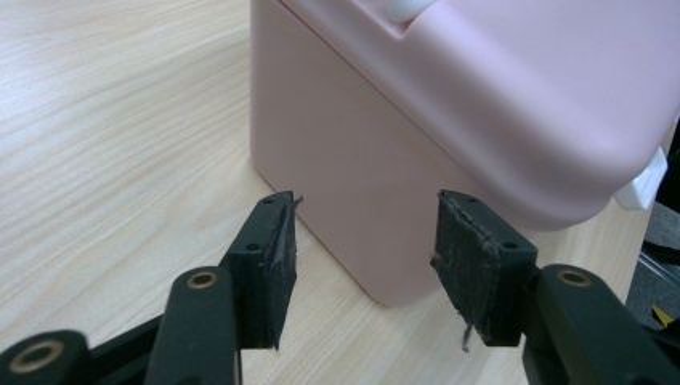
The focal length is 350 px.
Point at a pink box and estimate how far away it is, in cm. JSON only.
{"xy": [504, 100], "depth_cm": 9.7}
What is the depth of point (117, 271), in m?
0.18
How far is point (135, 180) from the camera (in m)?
0.21
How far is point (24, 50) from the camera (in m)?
0.24
